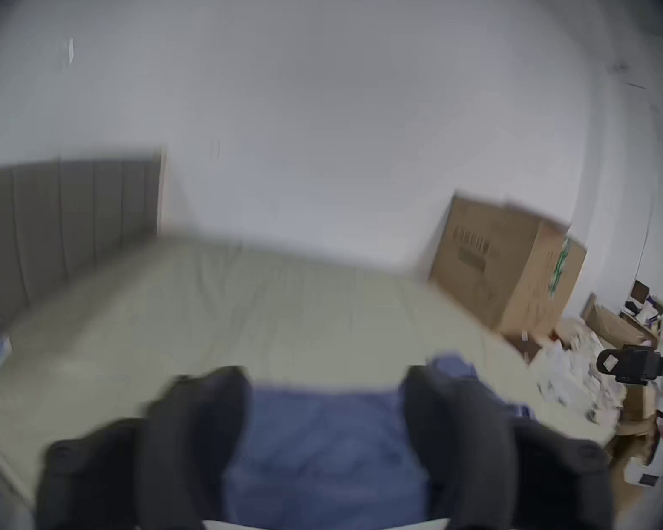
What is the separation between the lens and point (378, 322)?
716 mm

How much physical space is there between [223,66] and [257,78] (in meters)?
0.18

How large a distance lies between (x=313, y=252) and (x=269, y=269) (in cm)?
36.8

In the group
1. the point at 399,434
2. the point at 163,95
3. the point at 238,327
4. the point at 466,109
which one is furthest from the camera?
the point at 466,109

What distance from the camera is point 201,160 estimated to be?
965mm

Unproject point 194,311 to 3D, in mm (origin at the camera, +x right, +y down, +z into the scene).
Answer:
(-336, 115, 525)

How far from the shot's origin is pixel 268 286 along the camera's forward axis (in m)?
0.76

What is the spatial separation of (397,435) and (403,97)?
4.292 ft

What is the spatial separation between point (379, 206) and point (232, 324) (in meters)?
0.91

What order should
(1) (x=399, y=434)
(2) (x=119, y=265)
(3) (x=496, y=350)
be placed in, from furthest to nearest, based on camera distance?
(3) (x=496, y=350) → (2) (x=119, y=265) → (1) (x=399, y=434)

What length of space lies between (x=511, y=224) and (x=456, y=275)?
39.7 centimetres

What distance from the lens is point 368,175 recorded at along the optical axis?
1.11 m

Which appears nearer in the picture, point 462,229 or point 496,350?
point 496,350

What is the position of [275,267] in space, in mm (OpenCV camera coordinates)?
(-212, 10, 909)

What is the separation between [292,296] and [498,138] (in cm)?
145.6

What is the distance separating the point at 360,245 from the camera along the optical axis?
1.24 m

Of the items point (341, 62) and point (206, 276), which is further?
point (341, 62)

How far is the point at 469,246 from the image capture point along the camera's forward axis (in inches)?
41.71

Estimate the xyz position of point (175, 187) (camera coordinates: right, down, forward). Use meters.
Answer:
(-0.757, -0.380, 0.986)

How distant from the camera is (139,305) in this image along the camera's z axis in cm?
47.2

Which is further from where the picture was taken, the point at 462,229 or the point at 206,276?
the point at 462,229

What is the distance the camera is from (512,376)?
561 mm

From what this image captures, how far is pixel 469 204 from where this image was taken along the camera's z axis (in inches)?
42.96
